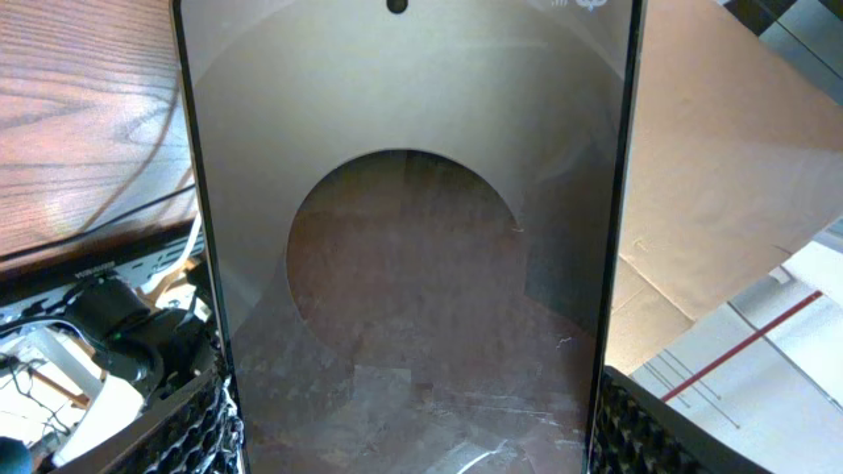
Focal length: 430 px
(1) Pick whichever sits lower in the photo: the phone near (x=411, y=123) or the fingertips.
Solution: The fingertips.
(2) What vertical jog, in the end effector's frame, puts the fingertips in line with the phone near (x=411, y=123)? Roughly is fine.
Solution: Up by 6 cm.
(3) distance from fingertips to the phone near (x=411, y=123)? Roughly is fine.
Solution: 6 cm.
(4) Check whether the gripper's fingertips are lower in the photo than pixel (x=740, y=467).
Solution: No.
